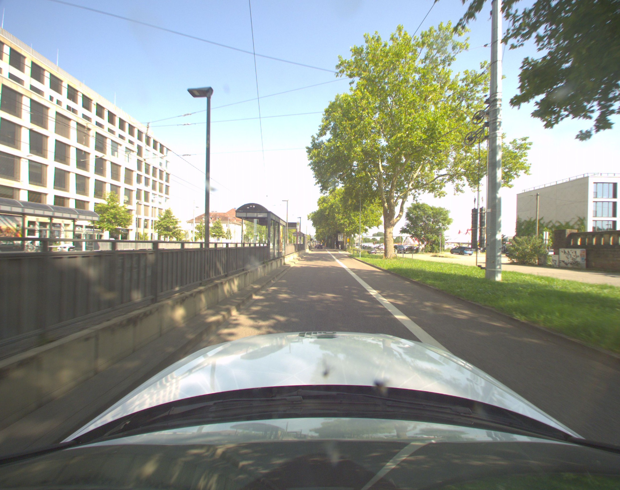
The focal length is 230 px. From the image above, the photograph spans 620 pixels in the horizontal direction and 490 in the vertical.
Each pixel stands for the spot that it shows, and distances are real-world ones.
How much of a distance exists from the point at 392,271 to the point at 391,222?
11.7 metres

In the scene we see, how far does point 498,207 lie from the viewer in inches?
347

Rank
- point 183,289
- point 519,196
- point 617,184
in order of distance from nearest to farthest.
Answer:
point 183,289, point 617,184, point 519,196

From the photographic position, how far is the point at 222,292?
226 inches

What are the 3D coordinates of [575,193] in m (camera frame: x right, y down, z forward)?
(48.33, -9.10, 42.87)

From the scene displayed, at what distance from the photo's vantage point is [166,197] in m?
71.0

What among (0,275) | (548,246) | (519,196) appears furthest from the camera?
(519,196)

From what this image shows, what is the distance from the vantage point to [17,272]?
9.57 meters

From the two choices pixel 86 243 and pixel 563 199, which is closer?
pixel 86 243

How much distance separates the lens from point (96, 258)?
13.7 meters

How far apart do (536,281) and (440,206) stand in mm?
37361

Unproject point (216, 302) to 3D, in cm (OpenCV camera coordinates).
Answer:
(-229, 135, 545)

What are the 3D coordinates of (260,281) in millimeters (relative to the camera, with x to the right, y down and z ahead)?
(-1988, 1373, 8515)

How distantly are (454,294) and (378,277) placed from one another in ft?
12.9

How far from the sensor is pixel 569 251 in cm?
1410

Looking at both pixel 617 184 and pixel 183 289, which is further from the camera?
pixel 617 184

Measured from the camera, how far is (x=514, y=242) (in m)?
17.3

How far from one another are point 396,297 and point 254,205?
8.56 m

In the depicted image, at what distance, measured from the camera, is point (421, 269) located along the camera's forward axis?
1045cm

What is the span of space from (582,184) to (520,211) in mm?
13241

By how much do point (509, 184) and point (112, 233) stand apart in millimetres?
47856

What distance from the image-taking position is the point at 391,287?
7896 mm

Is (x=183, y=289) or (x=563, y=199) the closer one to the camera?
(x=183, y=289)
